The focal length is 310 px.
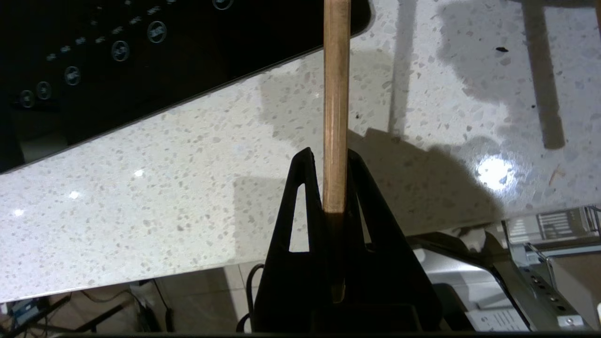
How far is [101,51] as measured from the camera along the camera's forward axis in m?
0.20

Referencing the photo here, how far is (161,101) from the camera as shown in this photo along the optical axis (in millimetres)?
190

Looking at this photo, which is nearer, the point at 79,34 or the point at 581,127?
the point at 581,127

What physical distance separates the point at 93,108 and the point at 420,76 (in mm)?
212

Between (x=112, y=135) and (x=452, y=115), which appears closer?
(x=452, y=115)

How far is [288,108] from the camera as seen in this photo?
0.17 metres

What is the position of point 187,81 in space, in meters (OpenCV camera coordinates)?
(-0.067, -0.056, 0.182)

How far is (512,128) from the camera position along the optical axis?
0.13 m

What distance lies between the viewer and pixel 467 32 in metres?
0.14

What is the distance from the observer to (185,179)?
19.5cm

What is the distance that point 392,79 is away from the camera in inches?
5.86

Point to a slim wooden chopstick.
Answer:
(335, 103)

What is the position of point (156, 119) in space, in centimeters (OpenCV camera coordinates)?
(-9.4, -3.6, 19.8)

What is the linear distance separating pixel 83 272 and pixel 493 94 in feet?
0.98

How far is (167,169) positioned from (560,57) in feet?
0.71

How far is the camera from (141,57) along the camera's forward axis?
19.1cm

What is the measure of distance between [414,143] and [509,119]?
4.1 centimetres

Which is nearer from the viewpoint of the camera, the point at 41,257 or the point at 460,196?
the point at 460,196
